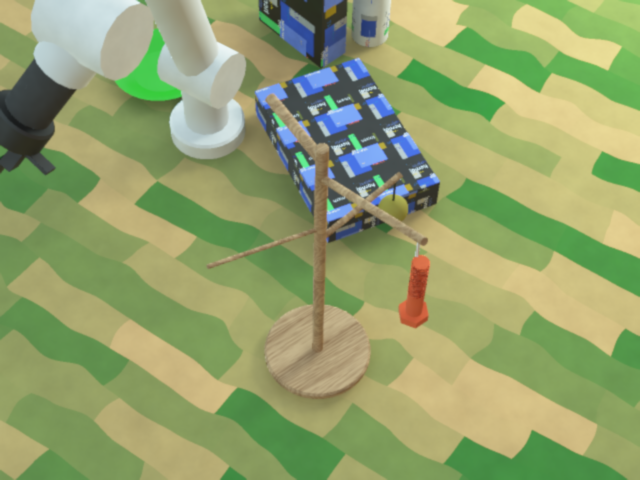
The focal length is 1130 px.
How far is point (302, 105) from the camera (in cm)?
186.0
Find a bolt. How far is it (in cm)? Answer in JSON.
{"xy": [415, 303], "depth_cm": 125.5}
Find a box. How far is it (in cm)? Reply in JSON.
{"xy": [353, 140], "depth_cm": 181.8}
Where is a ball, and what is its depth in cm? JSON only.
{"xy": [394, 206], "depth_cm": 146.9}
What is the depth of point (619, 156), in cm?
188.1
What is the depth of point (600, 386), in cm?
162.9
